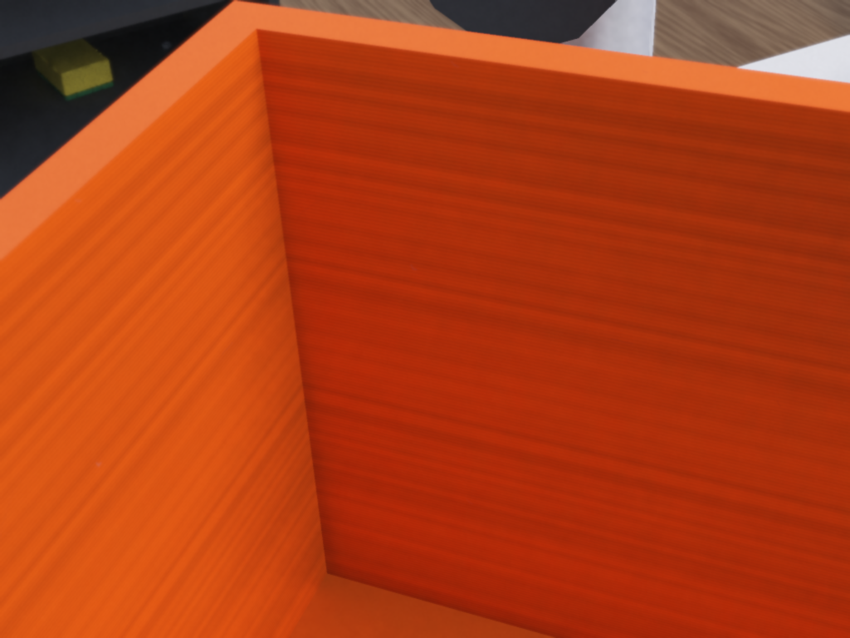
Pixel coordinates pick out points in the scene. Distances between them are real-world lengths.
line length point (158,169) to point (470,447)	79 mm
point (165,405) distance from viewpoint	194 mm
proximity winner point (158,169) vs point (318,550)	point (158,169)
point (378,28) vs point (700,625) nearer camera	point (378,28)
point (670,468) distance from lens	217 mm
